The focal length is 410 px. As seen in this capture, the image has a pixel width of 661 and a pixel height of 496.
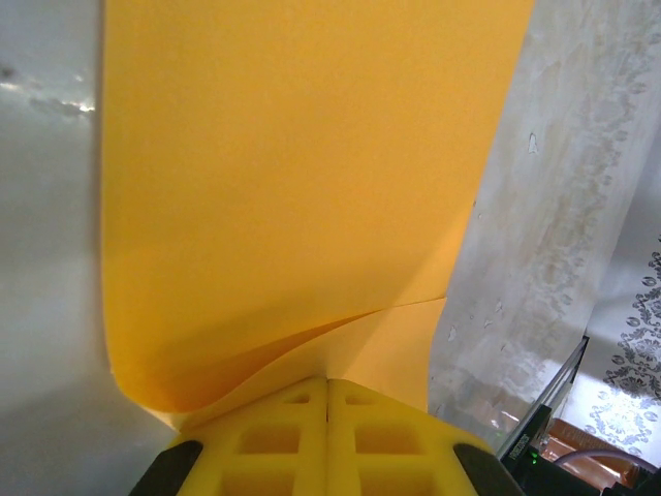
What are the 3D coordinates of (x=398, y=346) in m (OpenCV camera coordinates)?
(0.022, 0.028, 0.118)

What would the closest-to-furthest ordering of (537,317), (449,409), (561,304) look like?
(449,409) → (537,317) → (561,304)

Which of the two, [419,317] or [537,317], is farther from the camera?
[537,317]

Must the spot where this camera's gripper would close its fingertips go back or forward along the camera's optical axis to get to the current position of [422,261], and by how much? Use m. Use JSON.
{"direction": "forward", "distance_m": 0.020}

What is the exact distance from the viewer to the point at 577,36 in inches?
6.16

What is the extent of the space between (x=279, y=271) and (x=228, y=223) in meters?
0.015

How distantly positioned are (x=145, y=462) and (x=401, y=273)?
0.071 metres

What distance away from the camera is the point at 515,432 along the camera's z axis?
0.352 meters

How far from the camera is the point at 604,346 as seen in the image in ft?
1.893

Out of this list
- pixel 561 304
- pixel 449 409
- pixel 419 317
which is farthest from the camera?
pixel 561 304

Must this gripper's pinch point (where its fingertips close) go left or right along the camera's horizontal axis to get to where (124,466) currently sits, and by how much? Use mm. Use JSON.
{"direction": "left", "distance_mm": 31}

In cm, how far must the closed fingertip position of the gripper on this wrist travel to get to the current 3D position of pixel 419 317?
4.3

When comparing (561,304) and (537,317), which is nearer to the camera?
(537,317)

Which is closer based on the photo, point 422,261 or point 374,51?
point 374,51

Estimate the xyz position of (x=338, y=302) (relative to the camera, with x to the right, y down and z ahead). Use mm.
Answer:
(3, 11, 91)

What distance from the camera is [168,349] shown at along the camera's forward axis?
63mm

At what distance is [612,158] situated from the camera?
298mm

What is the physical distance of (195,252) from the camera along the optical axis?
6.1 cm

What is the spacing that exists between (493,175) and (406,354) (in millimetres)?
66

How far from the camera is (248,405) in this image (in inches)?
3.03

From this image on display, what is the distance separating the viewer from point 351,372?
0.338 ft

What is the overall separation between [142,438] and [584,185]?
0.276 meters

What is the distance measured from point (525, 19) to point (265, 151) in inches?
3.82

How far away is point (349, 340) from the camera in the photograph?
0.099 metres

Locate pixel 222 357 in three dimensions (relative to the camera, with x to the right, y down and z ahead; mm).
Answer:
(-18, 19, 72)

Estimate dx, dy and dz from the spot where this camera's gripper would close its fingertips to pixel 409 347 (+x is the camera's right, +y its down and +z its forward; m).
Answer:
(0.025, -0.005, 0.030)

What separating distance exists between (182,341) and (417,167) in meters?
0.066
